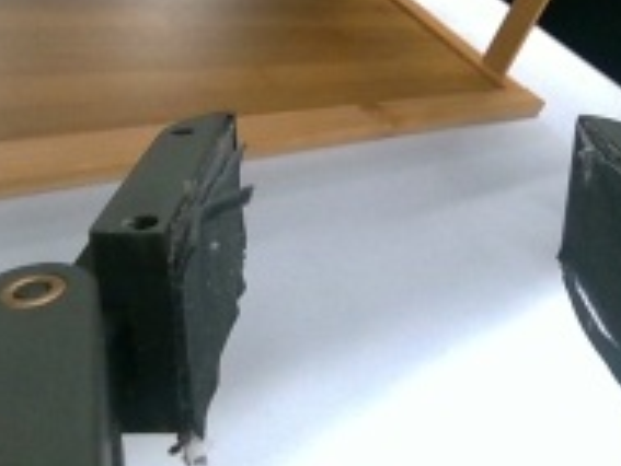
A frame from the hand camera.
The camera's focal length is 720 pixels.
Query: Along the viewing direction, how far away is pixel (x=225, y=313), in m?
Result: 0.104 meters.
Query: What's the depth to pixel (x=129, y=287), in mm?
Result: Its depth is about 81 millimeters.
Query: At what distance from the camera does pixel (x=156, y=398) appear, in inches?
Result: Looks like 3.4 inches.
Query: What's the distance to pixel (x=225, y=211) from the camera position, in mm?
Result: About 104 millimeters from the camera.
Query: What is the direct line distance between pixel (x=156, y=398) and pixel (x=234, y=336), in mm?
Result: Around 162 millimeters, point to point.
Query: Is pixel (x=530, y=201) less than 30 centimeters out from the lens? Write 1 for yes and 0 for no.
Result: 0
